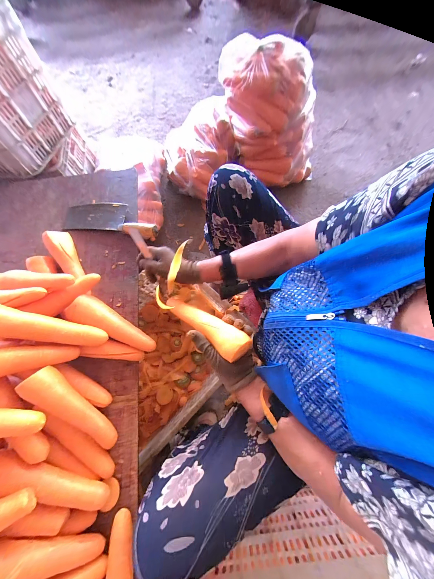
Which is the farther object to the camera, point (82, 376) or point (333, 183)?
point (333, 183)

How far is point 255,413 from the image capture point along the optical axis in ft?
1.043

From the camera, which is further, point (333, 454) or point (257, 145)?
point (257, 145)

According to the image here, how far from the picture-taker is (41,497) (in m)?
0.299

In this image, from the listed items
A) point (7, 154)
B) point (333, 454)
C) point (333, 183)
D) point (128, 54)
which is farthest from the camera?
point (128, 54)

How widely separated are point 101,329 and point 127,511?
0.326 meters

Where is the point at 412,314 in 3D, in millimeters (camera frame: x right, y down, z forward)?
(196, 25, 191)

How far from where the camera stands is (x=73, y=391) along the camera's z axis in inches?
13.86

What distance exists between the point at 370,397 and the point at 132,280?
47.7 cm

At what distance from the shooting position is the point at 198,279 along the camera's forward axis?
0.435 meters

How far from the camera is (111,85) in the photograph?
1.159m

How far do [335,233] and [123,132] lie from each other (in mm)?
1319

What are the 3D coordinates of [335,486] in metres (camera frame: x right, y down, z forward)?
(0.159, 0.264, 0.256)

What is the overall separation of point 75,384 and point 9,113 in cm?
72.8

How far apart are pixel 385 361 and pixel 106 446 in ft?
1.537

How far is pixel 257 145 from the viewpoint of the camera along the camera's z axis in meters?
0.725

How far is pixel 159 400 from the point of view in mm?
575

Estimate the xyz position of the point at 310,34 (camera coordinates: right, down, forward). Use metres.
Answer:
(0.533, -1.452, 1.083)

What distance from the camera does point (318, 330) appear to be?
0.861 ft

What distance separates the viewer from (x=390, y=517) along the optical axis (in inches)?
7.24

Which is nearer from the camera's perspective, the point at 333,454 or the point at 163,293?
the point at 333,454

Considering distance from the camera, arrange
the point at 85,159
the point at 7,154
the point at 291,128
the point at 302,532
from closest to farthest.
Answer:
the point at 302,532 < the point at 7,154 < the point at 291,128 < the point at 85,159

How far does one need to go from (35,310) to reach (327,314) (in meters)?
0.520
